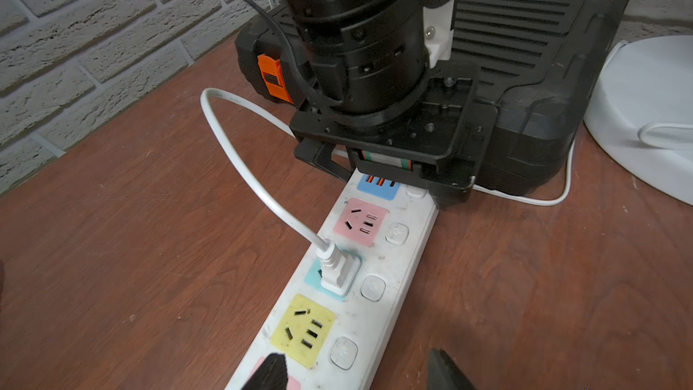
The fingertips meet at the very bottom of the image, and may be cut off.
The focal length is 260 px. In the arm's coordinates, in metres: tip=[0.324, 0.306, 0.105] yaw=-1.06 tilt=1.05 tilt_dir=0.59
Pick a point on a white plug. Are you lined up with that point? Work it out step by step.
White plug: pixel (341, 265)
Where the gripper would land if it went straight down: (382, 385)
Error right in the picture ≈ -0.018 m
Error up in the picture ≈ 0.055 m
Picture right, in the arm's axes = (cos(yaw), sin(yaw)) = (cos(-1.06), sin(-1.06)) = (0.489, -0.872)
Picture up, in the arm's axes = (-sin(yaw), cos(yaw)) = (0.872, 0.489)
Move = error right * picture right + error up * picture up = -0.018 * (0.489, -0.872) + 0.055 * (0.872, 0.489) = (0.039, 0.043) m
Goal = tip + move = (0.324, 0.306) + (0.039, 0.043) = (0.363, 0.349) m
Length of the move = sqrt(0.039^2 + 0.043^2) = 0.058 m
Lined up (within 0.02 m)? 0.058 >= 0.02, so no
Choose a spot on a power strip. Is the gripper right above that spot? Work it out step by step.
Power strip: pixel (330, 332)
Where the gripper would land if it went straight down: (382, 385)
Error right in the picture ≈ -0.027 m
Error up in the picture ≈ 0.023 m
Picture right, in the arm's axes = (cos(yaw), sin(yaw)) = (cos(-1.06), sin(-1.06)) = (0.489, -0.872)
Picture up, in the arm's axes = (-sin(yaw), cos(yaw)) = (0.872, 0.489)
Move = error right * picture right + error up * picture up = -0.027 * (0.489, -0.872) + 0.023 * (0.872, 0.489) = (0.007, 0.035) m
Goal = tip + move = (0.324, 0.306) + (0.007, 0.035) = (0.331, 0.341) m
Length of the move = sqrt(0.007^2 + 0.035^2) = 0.036 m
Lined up (within 0.02 m)? 0.036 >= 0.02, so no
